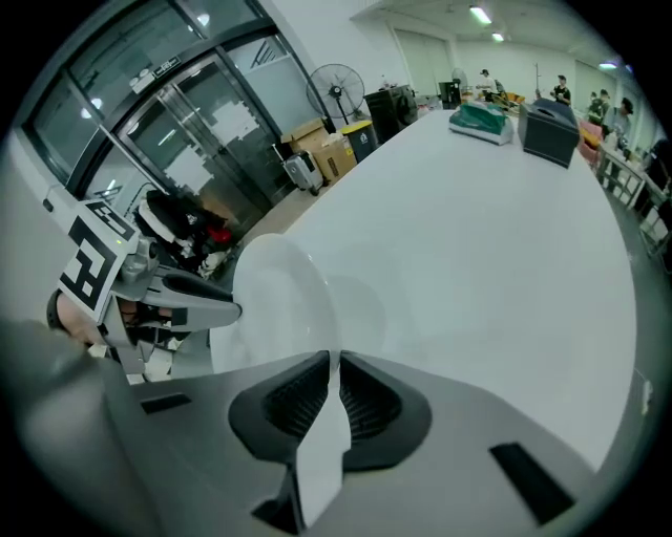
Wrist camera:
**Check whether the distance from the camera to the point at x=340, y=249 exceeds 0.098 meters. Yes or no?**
Yes

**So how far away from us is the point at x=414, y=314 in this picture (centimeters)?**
Around 14.6 centimeters.

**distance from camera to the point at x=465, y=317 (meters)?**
The depth is 0.122 meters.

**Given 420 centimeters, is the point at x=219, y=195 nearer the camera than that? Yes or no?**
Yes

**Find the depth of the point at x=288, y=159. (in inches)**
Around 65.2 inches.

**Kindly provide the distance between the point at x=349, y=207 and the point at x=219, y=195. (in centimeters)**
Close to 247.5 centimeters.

